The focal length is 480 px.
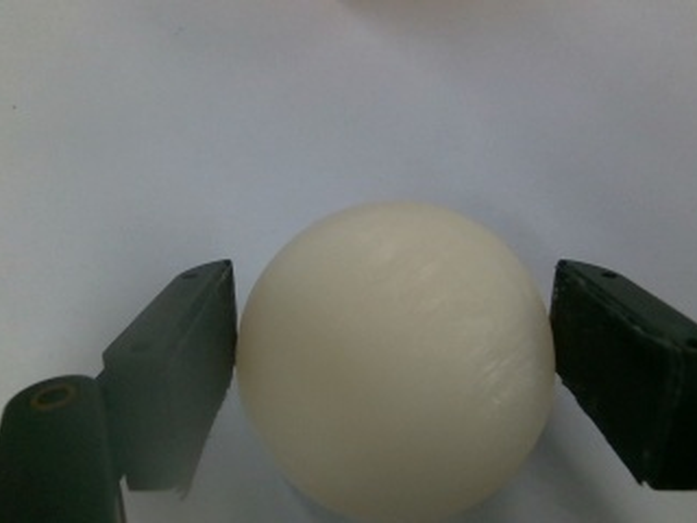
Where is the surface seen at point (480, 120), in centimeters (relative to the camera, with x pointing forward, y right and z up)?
(14.3, 4.0, 4.3)

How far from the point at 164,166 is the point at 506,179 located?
10.6 cm

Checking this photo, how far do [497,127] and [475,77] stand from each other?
0.019 metres

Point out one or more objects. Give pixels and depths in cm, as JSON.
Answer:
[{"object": "cream ball", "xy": [395, 360], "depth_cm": 7.9}]

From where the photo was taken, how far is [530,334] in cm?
8.4

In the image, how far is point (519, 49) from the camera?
149mm

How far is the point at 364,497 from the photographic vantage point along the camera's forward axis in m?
0.080

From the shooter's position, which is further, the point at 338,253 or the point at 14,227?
the point at 14,227

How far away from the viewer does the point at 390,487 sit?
0.079m

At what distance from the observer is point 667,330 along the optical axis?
68 mm

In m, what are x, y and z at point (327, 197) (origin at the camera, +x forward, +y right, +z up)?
(0.143, -0.006, 0.019)

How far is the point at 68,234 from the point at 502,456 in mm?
140

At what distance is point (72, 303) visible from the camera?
0.143m

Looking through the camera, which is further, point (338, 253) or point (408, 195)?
point (408, 195)

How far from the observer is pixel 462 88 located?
0.483 feet

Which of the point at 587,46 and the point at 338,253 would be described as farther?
the point at 587,46

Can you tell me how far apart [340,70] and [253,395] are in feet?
0.365

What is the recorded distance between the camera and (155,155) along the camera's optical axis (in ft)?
0.505
